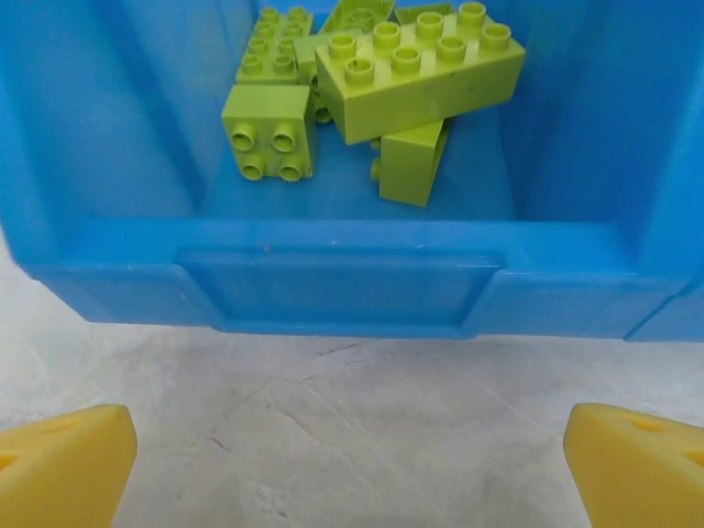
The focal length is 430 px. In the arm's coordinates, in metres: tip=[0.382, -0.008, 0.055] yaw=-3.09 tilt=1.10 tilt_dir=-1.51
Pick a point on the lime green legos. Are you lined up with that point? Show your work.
Lime green legos: at (418, 67)
Spot straight below the gripper: (350, 469)
Error right in the picture ≈ 0.023 m
Error up in the picture ≈ 0.105 m
Picture right, in the arm's axes = (cos(yaw), sin(yaw)) = (cos(-3.09), sin(-3.09)) = (-0.999, -0.052)
Picture up, in the arm's axes = (-sin(yaw), cos(yaw)) = (0.052, -0.999)
Move = error right × picture right + error up × picture up = 0.023 × (-0.999, -0.052) + 0.105 × (0.052, -0.999) = (-0.018, -0.106) m
Target = tip + move = (0.382, -0.008) + (-0.018, -0.106) = (0.364, -0.114) m
Distance to move = √((-0.018)² + (-0.106)²) = 0.108 m
Lined up (within 0.02 m)? 0.108 ≥ 0.02, so no
